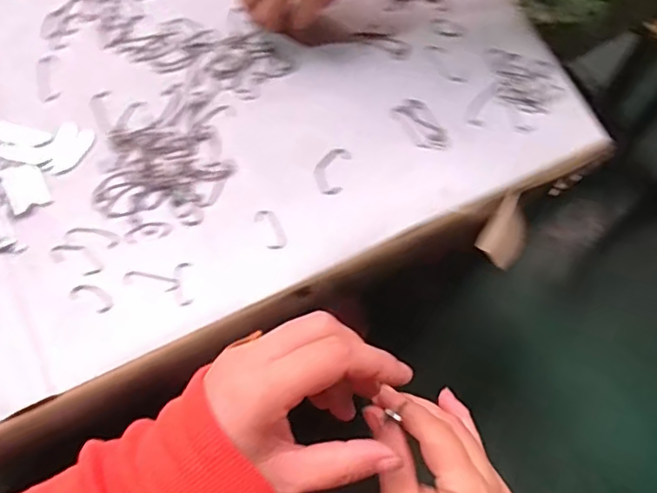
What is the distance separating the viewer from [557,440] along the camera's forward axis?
112.5cm

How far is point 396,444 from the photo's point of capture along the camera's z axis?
29.6 cm

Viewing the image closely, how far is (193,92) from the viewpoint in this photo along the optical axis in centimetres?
48.4

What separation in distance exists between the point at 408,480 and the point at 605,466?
1.014m

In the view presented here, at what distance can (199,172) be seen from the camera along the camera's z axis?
0.458 meters

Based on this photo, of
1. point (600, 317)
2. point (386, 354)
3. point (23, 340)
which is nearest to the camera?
point (386, 354)

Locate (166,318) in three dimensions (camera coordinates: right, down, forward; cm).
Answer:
(-11.9, 5.4, 41.6)

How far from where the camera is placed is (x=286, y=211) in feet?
1.472

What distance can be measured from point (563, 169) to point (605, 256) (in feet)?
3.291

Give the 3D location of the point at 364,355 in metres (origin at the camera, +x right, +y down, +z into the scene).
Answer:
(0.017, 0.050, 0.251)

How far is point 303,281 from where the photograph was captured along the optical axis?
42.9 cm

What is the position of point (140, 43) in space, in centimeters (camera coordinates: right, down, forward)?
(-16.0, -17.2, 50.3)

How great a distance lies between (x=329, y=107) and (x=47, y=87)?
234 mm

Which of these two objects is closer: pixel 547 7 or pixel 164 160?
pixel 164 160

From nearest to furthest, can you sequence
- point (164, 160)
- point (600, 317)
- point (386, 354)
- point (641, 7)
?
point (386, 354) → point (164, 160) → point (641, 7) → point (600, 317)

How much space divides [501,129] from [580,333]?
864 mm

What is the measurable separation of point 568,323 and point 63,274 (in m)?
1.048

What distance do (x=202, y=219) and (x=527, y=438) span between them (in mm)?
944

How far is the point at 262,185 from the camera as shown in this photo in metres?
0.455

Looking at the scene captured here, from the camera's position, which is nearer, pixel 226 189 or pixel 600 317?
pixel 226 189

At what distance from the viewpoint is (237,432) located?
0.233 m

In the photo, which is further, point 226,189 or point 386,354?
point 226,189

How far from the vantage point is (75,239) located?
0.442 metres
